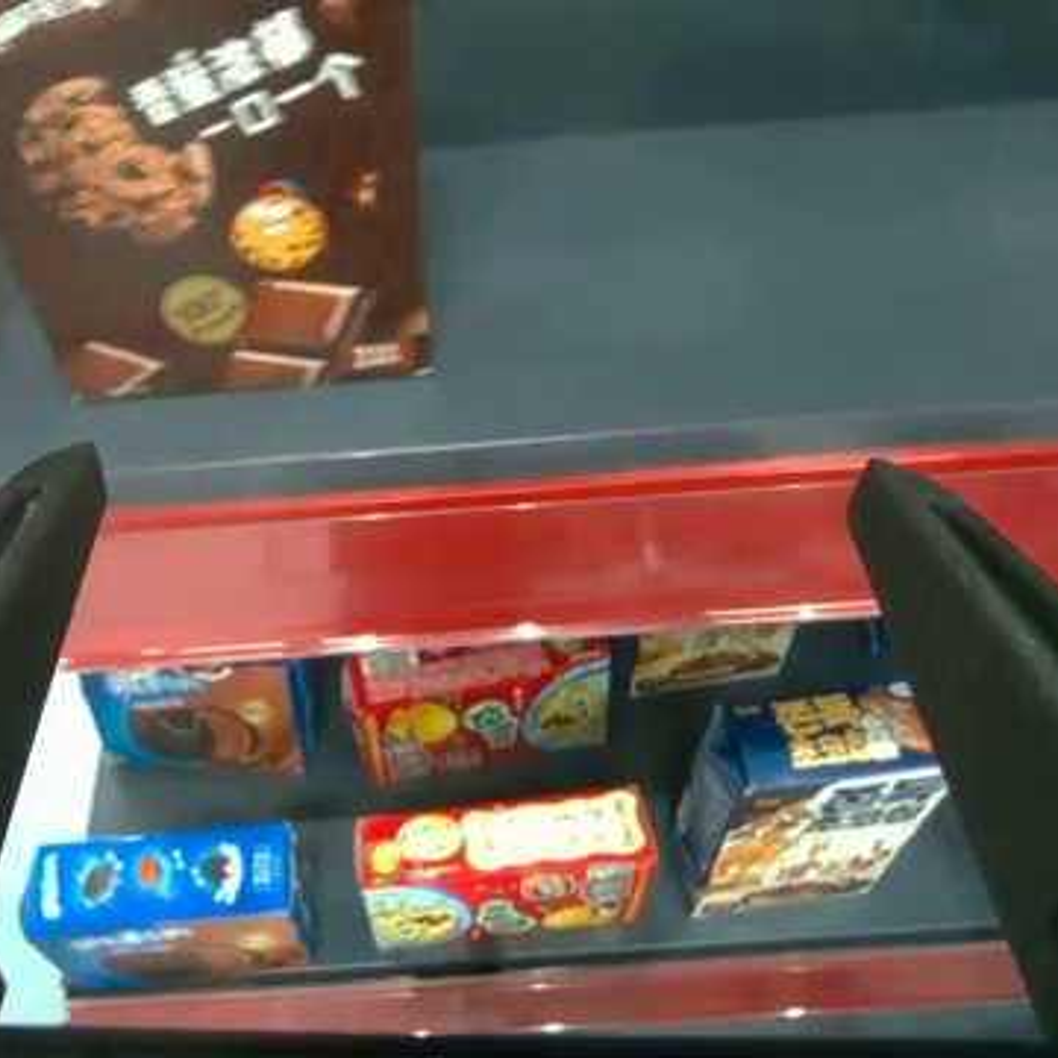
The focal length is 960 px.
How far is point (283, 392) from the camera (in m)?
0.222
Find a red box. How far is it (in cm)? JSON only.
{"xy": [506, 868], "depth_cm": 44.3}
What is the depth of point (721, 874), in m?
0.457
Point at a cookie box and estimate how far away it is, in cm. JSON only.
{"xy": [154, 909], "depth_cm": 43.6}
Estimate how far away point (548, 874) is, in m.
0.446
